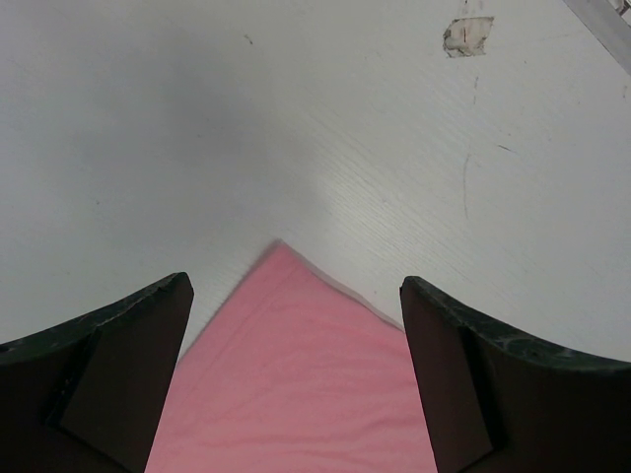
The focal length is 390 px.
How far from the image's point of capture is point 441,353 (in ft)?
0.348

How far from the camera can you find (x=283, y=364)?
0.257 metres

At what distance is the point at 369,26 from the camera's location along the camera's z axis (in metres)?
0.212

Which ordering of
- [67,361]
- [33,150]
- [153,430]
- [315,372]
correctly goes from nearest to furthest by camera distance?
[67,361] → [153,430] → [33,150] → [315,372]

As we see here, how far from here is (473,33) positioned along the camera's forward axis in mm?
220

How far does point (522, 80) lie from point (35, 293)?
31.6cm

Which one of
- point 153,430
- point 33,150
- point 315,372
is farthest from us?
point 315,372

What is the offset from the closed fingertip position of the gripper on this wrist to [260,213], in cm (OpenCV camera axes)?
(-2.3, -3.3, 8.1)

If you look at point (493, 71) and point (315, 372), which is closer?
point (493, 71)

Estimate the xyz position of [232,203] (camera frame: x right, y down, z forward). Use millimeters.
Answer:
(-44, -22, 227)

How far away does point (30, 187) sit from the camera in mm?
211

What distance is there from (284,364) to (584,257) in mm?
220

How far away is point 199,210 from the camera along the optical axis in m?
0.226

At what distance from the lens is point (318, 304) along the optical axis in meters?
0.249

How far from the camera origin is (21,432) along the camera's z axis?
66mm

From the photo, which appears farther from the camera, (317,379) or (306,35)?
(317,379)

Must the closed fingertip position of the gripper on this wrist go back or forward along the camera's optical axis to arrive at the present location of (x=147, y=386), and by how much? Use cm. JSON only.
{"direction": "back", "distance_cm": 3.5}

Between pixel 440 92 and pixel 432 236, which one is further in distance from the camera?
pixel 432 236

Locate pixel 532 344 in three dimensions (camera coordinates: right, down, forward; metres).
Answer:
(0.048, 0.022, 0.081)

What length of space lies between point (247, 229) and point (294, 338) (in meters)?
0.079

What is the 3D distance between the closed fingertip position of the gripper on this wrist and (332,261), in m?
0.097

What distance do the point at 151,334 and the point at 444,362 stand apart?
0.278ft

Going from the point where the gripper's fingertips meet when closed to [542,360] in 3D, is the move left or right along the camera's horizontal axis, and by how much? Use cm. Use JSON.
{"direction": "right", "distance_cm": 4.7}

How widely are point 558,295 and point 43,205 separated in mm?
335

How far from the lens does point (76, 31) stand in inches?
7.70

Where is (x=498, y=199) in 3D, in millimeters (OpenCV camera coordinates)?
(122, -26, 248)

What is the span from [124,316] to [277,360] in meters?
0.168
